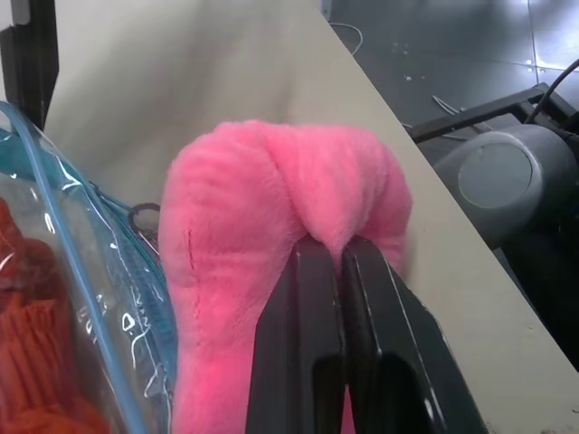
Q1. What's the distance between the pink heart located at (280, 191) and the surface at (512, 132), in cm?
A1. ~32.6 cm

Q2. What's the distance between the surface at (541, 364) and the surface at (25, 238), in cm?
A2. ~21.1 cm

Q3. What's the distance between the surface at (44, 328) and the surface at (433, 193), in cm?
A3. ~17.6 cm

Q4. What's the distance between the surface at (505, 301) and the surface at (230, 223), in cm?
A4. ~12.0 cm

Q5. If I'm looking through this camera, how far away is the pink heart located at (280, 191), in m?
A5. Looks like 0.093 m.

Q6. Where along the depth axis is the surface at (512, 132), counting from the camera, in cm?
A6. It's about 32.9 cm away.

